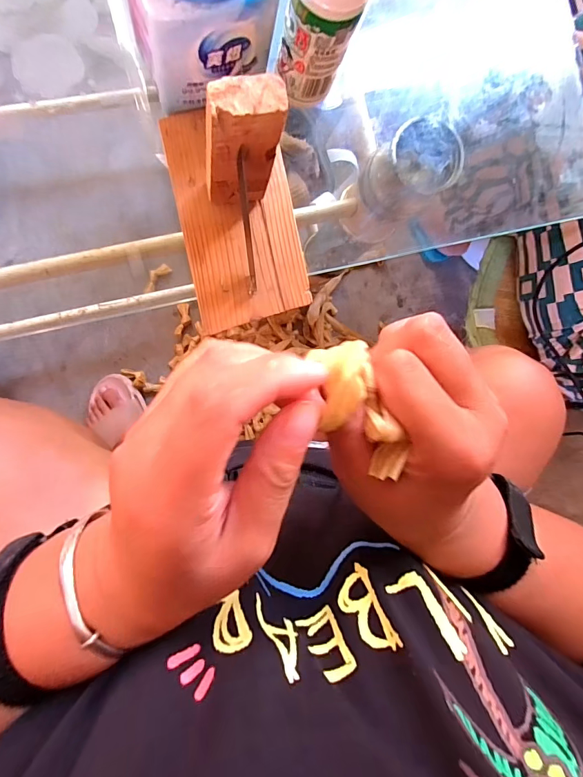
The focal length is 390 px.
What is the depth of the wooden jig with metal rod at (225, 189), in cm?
25.2
